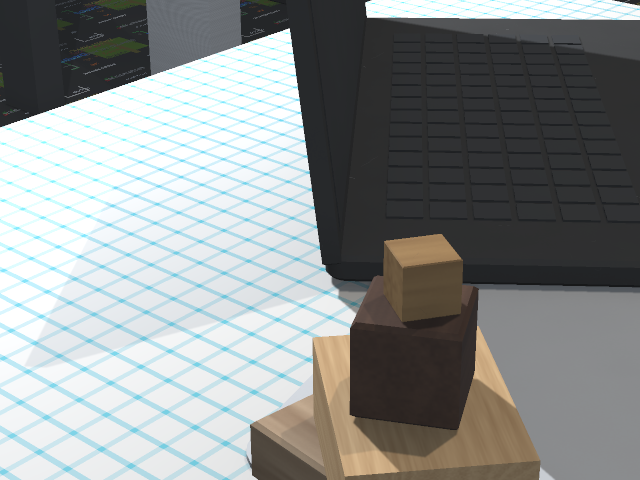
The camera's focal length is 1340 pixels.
Order the laptop located at (x=473, y=141) and the block located at (x=422, y=277) by distance to the camera: which is closest? Answer in a sentence.
Pretty sure it's the block.
From this vantage point, how far off is point (x=430, y=178)? A rough figure will do. Answer in a sentence.
Point (x=430, y=178) sits about 616 millimeters away.
need distance the laptop located at (x=473, y=141) to the block located at (x=422, y=277)
A rough figure will do. Tell me briefly.
Looks like 312 millimeters.
Point (x=390, y=322) and point (x=126, y=28): distance? A rough figure will do. Tell me briefly.
Just about 2969 millimeters.
Depth reading at point (x=603, y=445)? A rough figure will do. Answer in a sentence.
It's roughly 447 millimeters from the lens.
is point (x=126, y=28) more distant from the lens than point (x=476, y=221)
Answer yes or no.
Yes
